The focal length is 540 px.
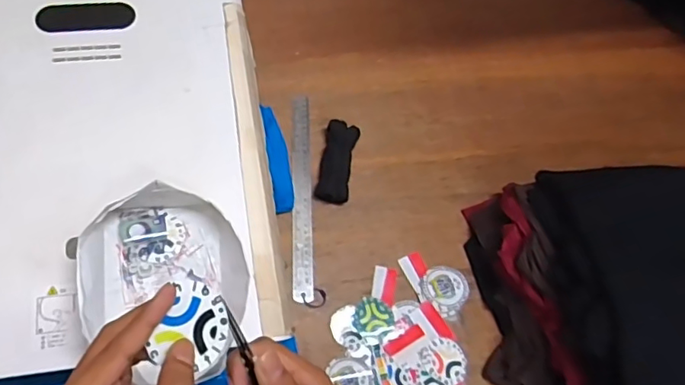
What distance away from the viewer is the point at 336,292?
77.1cm

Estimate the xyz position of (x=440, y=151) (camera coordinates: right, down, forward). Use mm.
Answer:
(149, -66, 889)

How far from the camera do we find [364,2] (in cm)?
98.4

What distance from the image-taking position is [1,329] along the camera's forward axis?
50.1cm

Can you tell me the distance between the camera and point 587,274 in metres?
0.697

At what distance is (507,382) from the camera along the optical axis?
772mm

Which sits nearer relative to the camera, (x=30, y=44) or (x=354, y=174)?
(x=30, y=44)

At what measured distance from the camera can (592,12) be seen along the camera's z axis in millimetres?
1037

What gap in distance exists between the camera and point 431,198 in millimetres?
860

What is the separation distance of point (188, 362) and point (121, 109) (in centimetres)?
39.3

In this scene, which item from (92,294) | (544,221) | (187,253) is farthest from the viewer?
(544,221)

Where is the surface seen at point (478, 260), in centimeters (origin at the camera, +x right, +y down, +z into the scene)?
(18.7, 9.5, 82.2)

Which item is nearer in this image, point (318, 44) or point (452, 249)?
point (452, 249)

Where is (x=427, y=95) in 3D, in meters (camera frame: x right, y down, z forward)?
(0.134, -0.162, 0.924)

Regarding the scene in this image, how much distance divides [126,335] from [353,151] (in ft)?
1.886

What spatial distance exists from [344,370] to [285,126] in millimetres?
364

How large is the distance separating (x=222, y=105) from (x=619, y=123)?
2.248 feet

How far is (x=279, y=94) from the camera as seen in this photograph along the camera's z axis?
86.4 cm

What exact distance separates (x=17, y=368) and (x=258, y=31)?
62.1 centimetres

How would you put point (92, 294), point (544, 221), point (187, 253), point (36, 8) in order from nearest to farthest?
point (92, 294), point (187, 253), point (36, 8), point (544, 221)

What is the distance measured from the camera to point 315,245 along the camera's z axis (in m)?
0.790

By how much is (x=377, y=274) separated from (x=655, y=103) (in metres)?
0.584

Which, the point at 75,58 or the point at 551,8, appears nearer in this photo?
the point at 75,58
